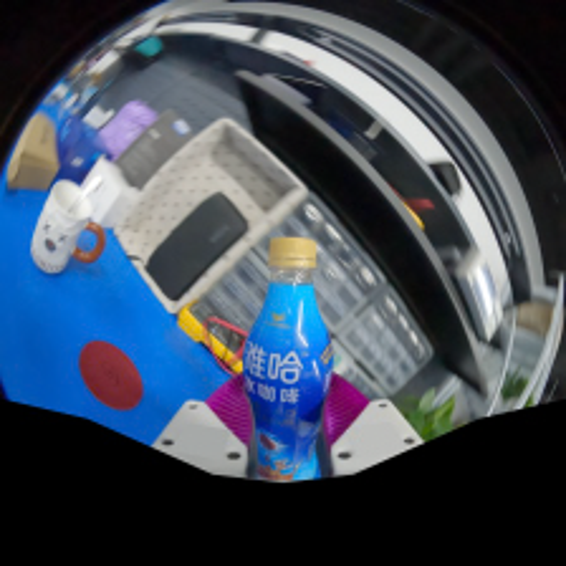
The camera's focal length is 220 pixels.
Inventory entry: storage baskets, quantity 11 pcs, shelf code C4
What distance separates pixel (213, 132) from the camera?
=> Approximately 36.5 cm
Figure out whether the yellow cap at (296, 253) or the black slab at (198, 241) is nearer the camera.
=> The yellow cap
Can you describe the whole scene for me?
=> A wide fisheye view shows a gripper with purple pads holding a blue-labelled bottle above a blue work surface. Around it are a white mug, a flat red disc, a pale basket with a dark flat object in it, and clear plastic drawers. A dark screen-like panel stands behind them, with some green leaves at the lower right.
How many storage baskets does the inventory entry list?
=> 11 pcs
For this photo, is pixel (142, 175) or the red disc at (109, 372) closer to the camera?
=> The red disc at (109, 372)
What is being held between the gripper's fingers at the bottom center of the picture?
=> It is a plastic drink bottle with a blue label that has Chinese writing on it.
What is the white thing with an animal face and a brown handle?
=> It is a mug decorated with a cute animal face.
